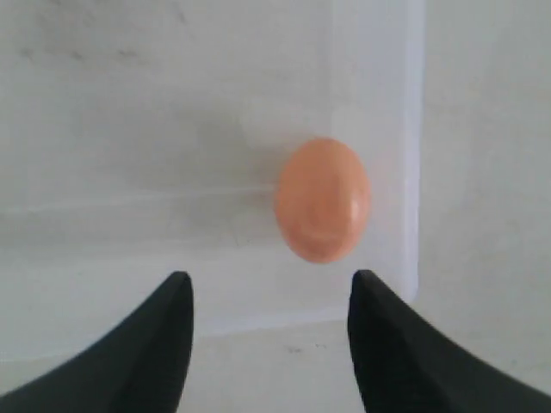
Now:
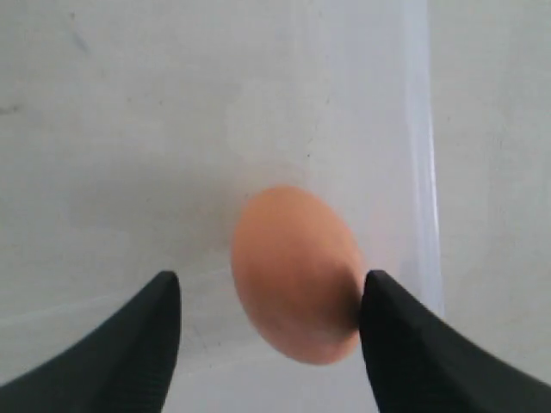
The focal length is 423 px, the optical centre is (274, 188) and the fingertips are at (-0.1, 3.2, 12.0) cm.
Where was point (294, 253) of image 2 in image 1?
[326, 186]
